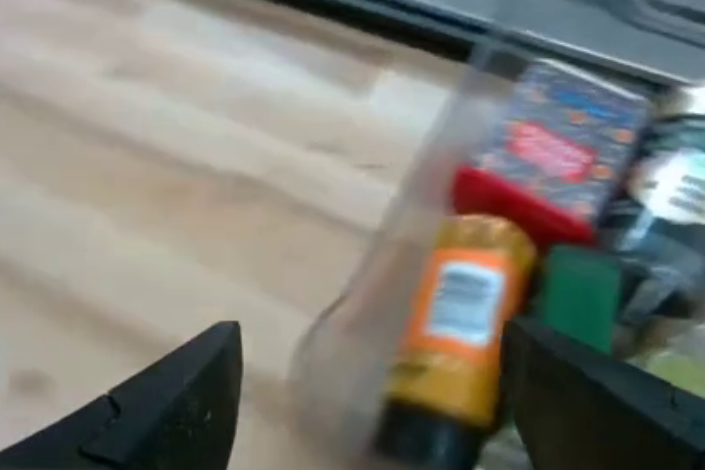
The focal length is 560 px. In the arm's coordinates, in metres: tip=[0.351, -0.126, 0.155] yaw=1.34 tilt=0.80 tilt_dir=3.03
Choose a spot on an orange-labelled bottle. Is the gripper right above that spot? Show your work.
Orange-labelled bottle: at (458, 343)
Going straight down, the gripper lands at: (395, 434)
Offset right in the picture ≈ 0.027 m
Offset up in the picture ≈ 0.034 m
Picture right, in the arm's axes = (cos(yaw), sin(yaw)) = (cos(1.34), sin(1.34)) = (0.229, 0.973)
Picture up, in the arm's axes = (-sin(yaw), cos(yaw)) = (-0.973, 0.229)
Move = offset right · picture right + offset up · picture up = 0.027 · (0.229, 0.973) + 0.034 · (-0.973, 0.229) = (-0.027, 0.034) m
Goal = tip + move = (0.351, -0.126) + (-0.027, 0.034) = (0.324, -0.092) m
Distance to move = √((-0.027)² + 0.034²) = 0.043 m
Lined up (within 0.02 m)? 0.043 ≥ 0.02, so no
